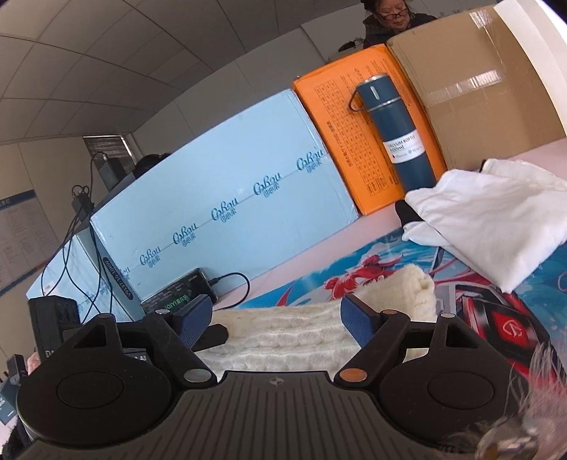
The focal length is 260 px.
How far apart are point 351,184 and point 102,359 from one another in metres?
0.474

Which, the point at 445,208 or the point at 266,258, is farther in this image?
the point at 266,258

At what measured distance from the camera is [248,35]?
283.7cm

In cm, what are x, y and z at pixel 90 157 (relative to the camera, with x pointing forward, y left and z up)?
(283.9, 248.1, 105.0)

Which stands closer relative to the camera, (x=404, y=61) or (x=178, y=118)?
(x=404, y=61)

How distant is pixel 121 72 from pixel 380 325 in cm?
318.2

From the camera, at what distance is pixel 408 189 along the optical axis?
411 millimetres

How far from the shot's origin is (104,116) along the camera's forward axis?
272.7 cm

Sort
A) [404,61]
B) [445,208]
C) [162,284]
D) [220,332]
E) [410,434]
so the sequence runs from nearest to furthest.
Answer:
[410,434] → [220,332] → [445,208] → [404,61] → [162,284]

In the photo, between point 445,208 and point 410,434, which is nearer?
point 410,434

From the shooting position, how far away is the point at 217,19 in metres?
2.130

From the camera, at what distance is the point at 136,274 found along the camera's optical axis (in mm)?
478

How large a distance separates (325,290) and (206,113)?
4.063 m

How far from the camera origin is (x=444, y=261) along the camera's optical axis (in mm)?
241

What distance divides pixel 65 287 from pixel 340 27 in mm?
4477

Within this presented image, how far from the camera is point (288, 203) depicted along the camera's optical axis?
0.469 metres

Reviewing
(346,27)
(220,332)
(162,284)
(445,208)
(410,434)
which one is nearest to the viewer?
(410,434)

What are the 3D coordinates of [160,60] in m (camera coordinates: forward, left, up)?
(2.383, 1.327, 2.045)

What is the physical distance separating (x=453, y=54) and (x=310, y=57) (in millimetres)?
3852

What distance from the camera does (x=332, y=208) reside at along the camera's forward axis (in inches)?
18.91

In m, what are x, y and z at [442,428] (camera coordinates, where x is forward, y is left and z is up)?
(0.032, -0.032, -0.037)

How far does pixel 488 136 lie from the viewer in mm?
331

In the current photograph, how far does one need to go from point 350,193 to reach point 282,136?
0.537 feet
